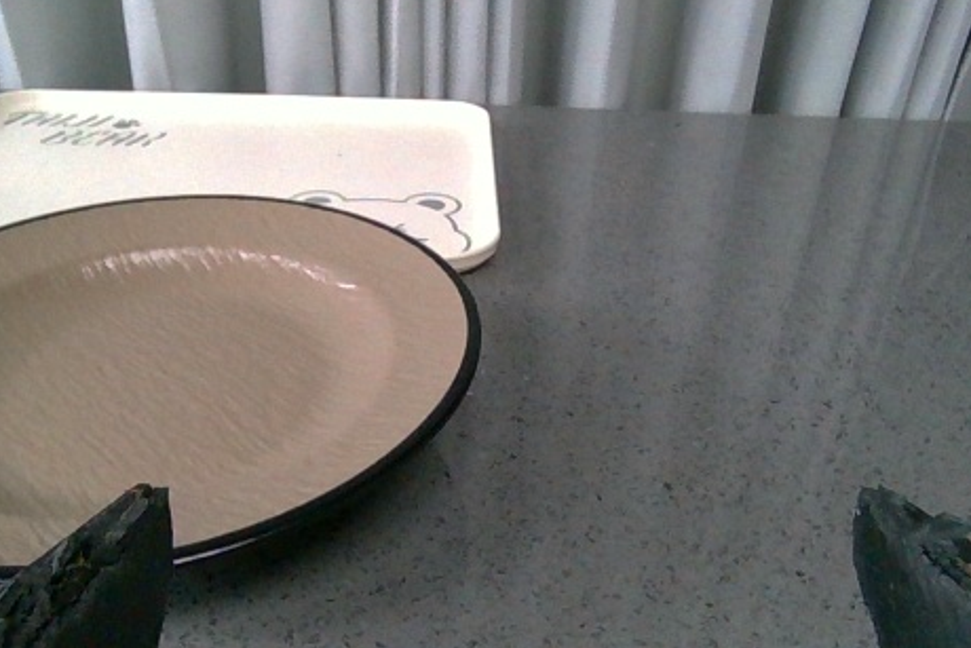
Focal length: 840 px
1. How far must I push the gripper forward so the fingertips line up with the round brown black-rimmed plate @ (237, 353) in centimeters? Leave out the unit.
20.0
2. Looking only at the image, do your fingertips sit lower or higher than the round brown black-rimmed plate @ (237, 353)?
lower
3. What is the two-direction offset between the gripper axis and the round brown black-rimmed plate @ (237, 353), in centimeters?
left: 8.2, down: 10.4
